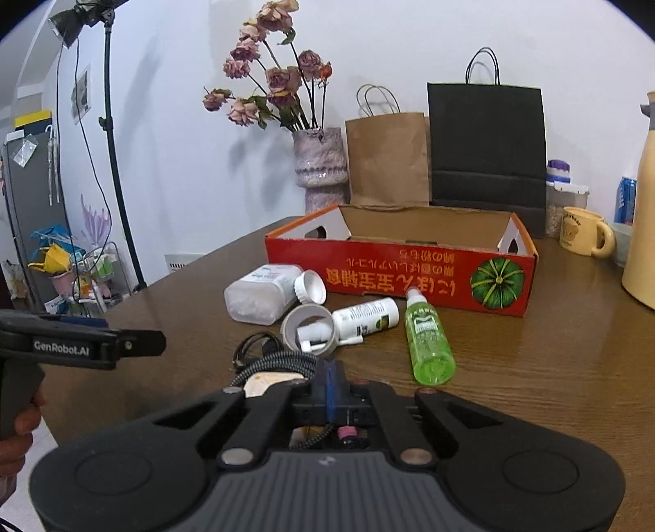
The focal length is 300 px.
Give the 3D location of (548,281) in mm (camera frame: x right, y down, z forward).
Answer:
(314, -20, 353)

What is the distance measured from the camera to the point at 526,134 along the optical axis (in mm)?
453

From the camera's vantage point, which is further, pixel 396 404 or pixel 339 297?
pixel 339 297

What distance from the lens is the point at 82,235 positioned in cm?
170.3

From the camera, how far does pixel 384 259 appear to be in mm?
327

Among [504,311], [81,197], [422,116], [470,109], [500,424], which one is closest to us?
[500,424]

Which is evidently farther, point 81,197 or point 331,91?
point 81,197

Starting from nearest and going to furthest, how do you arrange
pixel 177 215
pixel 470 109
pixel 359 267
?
pixel 359 267
pixel 470 109
pixel 177 215

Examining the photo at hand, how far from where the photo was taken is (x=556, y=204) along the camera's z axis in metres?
0.491

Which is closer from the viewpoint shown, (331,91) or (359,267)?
(359,267)

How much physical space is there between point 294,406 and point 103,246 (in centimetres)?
198.8

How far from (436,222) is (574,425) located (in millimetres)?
412

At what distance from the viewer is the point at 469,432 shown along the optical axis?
6.1cm

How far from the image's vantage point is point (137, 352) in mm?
170

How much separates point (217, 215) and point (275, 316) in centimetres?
88.3

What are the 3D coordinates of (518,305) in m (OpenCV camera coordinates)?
(0.201, 0.010, 0.278)

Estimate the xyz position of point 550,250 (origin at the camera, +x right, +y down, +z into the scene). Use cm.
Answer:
(41.9, -8.6, 46.1)

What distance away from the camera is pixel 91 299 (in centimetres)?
142.7

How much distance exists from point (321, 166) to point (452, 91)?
0.355 metres

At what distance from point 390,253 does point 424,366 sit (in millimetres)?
147

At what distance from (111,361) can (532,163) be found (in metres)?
0.699

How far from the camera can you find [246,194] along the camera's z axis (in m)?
0.964

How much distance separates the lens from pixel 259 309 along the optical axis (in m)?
0.322
